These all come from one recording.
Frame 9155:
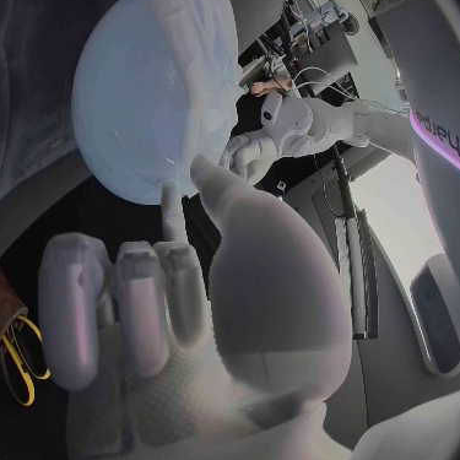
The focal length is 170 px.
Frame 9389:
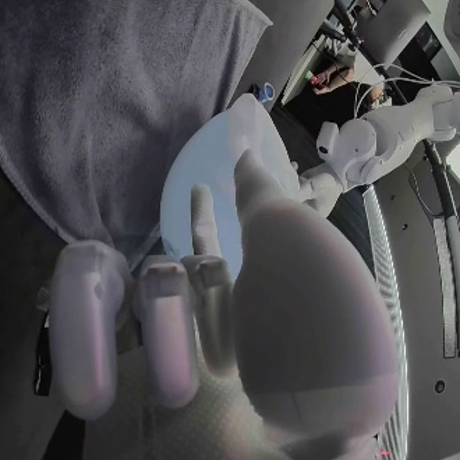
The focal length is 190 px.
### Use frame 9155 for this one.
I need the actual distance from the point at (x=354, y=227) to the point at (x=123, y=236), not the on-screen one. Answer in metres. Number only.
0.92

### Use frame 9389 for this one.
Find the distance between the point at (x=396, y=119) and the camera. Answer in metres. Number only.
0.27

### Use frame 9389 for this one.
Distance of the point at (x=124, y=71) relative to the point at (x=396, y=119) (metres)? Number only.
0.45

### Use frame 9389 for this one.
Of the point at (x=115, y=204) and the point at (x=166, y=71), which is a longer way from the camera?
point at (x=115, y=204)

